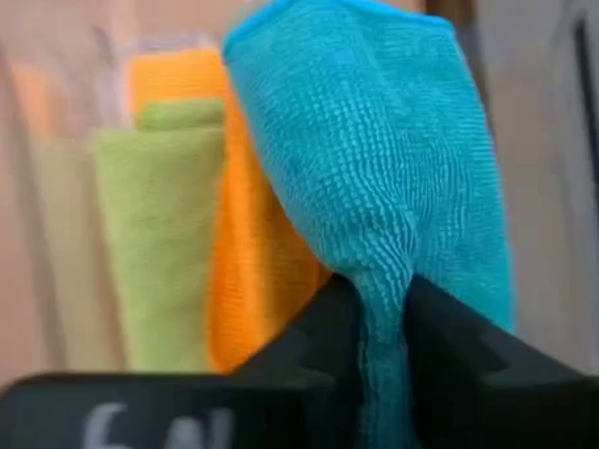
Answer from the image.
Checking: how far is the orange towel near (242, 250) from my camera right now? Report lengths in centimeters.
It's roughly 11.3 centimeters from the lens.
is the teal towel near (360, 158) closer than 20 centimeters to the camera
Yep
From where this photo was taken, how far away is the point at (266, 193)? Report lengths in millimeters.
Approximately 114 millimeters.
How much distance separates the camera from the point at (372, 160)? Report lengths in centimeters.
The depth is 9.3 centimeters.
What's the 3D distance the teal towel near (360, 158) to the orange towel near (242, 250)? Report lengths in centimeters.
Roughly 4.1 centimeters in a straight line.
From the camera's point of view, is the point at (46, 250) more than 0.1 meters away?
Yep
